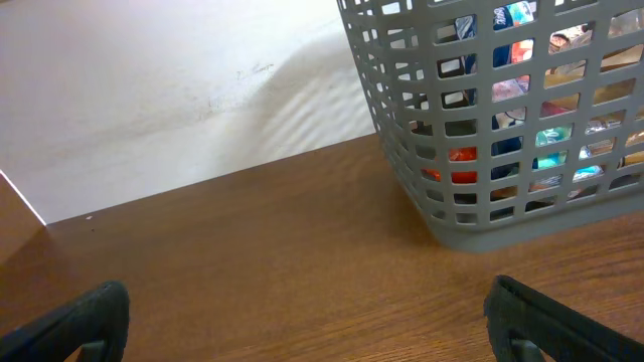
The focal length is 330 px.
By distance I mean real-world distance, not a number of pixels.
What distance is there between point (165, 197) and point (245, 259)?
0.30 metres

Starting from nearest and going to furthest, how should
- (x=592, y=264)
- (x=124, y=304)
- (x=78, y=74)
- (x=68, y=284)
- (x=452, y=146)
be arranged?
(x=124, y=304)
(x=452, y=146)
(x=592, y=264)
(x=68, y=284)
(x=78, y=74)

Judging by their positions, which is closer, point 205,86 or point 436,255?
point 436,255

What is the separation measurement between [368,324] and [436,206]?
0.12 m

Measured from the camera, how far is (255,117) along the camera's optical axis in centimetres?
58.1

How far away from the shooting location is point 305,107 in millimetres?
581

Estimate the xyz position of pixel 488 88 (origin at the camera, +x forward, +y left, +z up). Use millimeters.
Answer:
(212, -109, 61)

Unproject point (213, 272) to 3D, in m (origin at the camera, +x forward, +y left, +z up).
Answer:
(0.395, 0.131, -0.109)

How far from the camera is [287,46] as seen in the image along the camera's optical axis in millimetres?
533

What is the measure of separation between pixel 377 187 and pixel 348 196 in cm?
4.3

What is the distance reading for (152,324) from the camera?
1.137 ft

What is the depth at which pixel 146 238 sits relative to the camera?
0.50 meters

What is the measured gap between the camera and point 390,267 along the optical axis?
32.9 cm

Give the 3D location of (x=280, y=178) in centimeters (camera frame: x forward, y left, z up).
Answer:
(55.5, 7.1, 0.6)

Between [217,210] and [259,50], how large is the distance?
0.27 metres

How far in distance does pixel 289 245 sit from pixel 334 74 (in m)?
0.31

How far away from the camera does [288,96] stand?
570mm

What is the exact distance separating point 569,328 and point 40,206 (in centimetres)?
80.8

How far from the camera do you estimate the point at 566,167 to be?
25.8cm

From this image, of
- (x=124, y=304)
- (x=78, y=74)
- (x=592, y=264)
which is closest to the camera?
(x=124, y=304)

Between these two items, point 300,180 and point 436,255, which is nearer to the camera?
point 436,255

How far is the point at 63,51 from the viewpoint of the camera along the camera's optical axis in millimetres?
505
